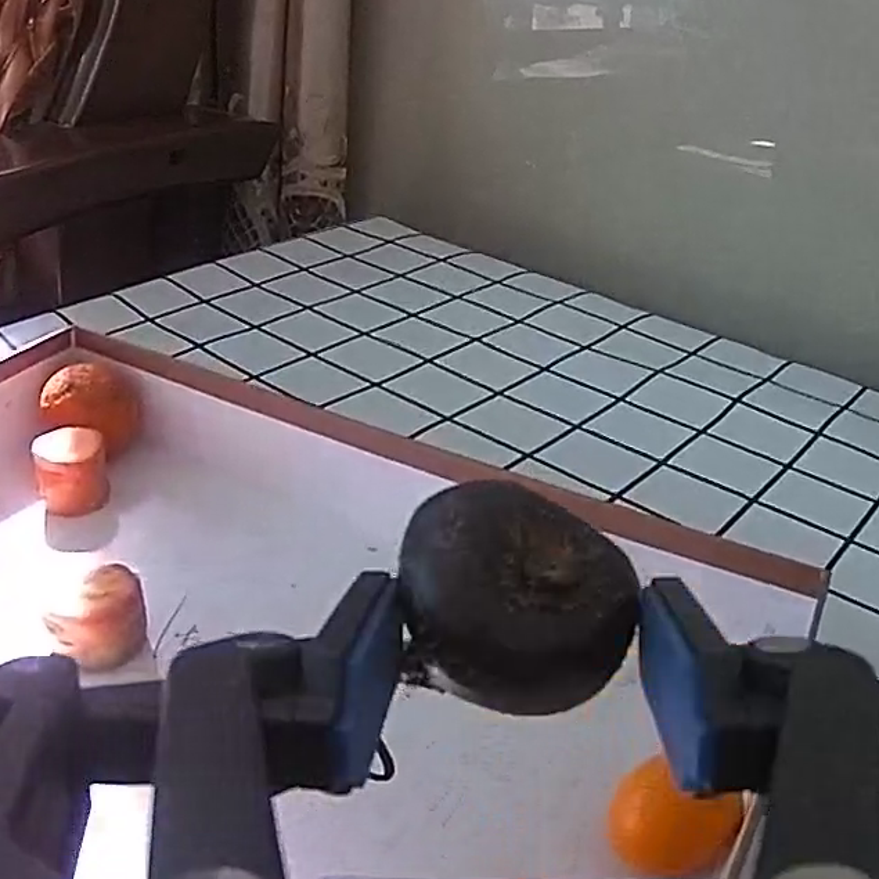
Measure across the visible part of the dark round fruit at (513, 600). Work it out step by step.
Real span ≈ 3.4 cm
Edges: (402, 545), (623, 656)
Span in pixels = √((623 − 402)² + (656 − 545)²) = 247 px
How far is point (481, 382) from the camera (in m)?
0.528
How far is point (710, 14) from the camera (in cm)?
59.7
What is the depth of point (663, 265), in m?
0.664
